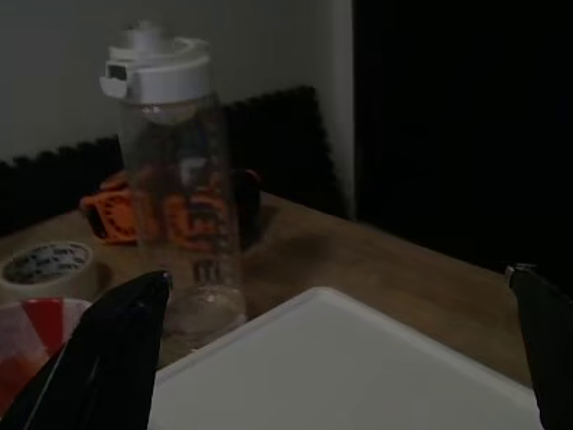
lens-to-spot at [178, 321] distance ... 45.1 cm.
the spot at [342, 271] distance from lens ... 58.8 cm.
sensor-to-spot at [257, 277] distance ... 58.4 cm.
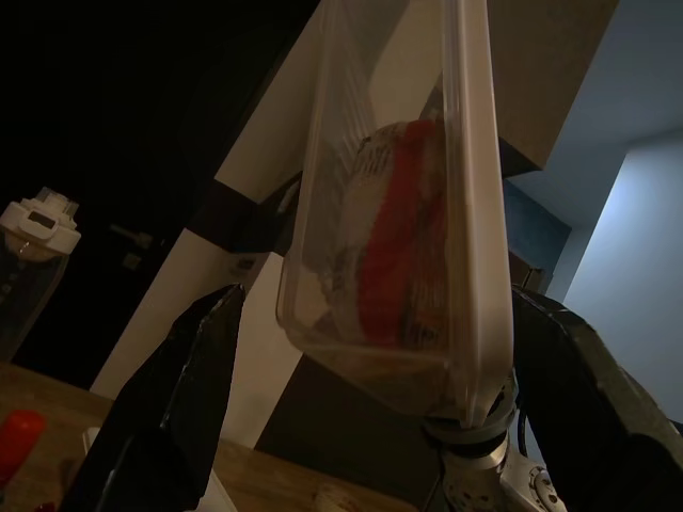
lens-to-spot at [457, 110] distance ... 10.5 cm.
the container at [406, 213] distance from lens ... 13.8 cm.
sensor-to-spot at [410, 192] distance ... 14.1 cm.
